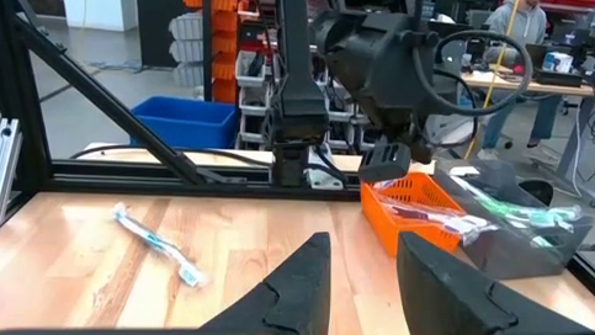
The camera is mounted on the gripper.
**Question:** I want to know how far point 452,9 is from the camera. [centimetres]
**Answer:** Approx. 444.3 centimetres

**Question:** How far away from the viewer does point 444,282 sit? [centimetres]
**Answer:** Approx. 7.2 centimetres

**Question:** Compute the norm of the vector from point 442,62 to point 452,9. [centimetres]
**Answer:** Approx. 467.4 centimetres

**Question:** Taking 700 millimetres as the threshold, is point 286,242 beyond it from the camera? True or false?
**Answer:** False

